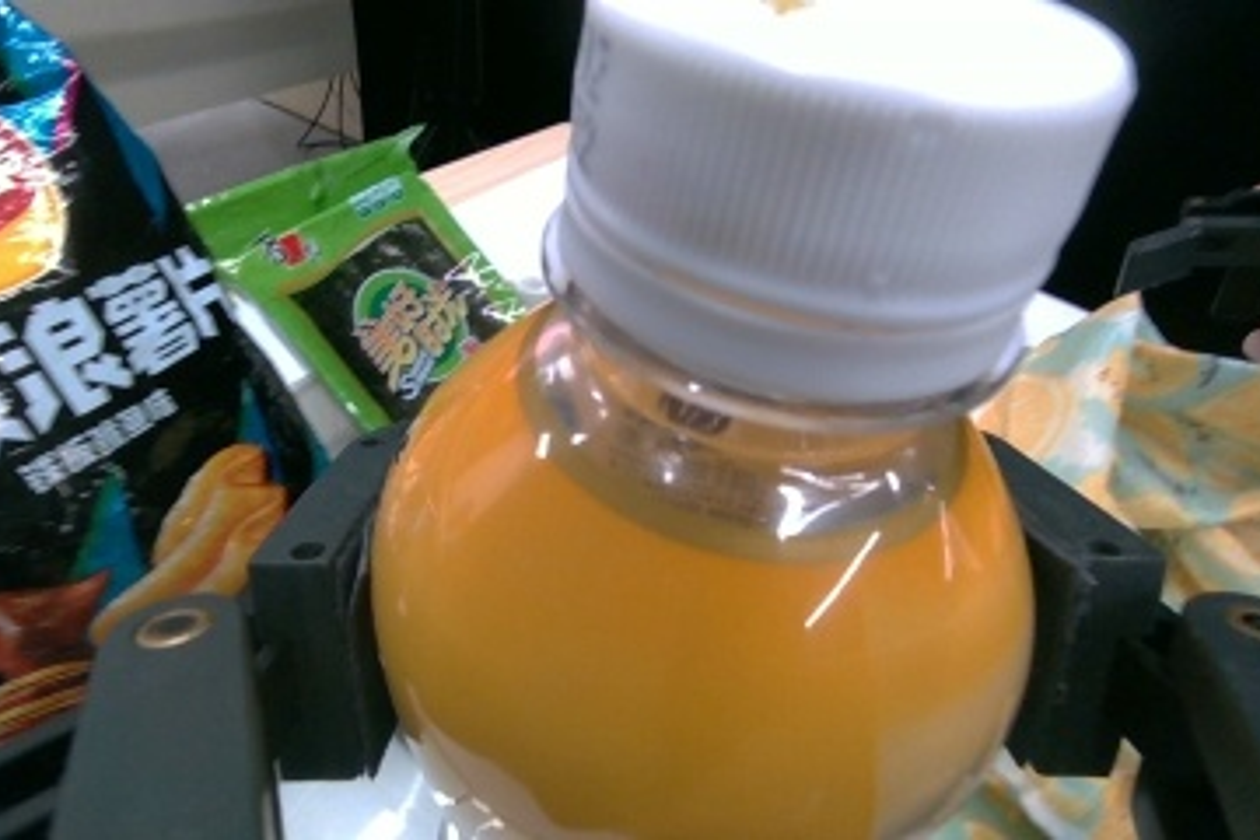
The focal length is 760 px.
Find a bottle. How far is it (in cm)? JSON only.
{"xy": [705, 586], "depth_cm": 5.7}
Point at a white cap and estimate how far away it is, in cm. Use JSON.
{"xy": [838, 152], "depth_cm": 4.3}
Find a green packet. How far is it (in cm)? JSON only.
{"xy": [341, 243], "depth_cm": 30.1}
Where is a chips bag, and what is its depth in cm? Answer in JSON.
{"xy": [82, 463], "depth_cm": 15.7}
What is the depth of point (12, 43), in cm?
17.5
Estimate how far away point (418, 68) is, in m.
1.41
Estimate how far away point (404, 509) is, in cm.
7.0
